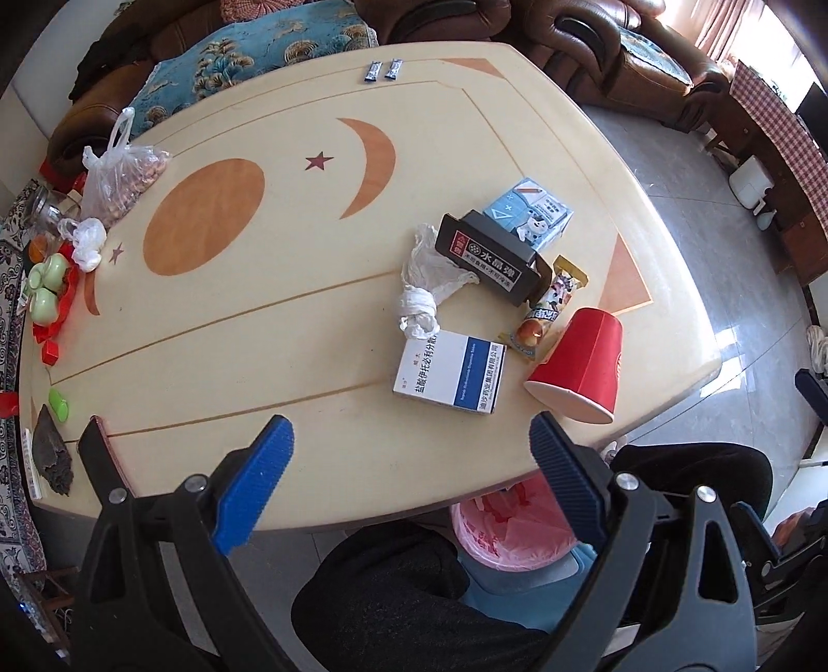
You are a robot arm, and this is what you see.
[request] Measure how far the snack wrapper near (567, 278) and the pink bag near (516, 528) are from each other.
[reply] roughly 49.9 centimetres
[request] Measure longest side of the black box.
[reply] roughly 11.2 centimetres
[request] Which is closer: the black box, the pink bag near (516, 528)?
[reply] the black box
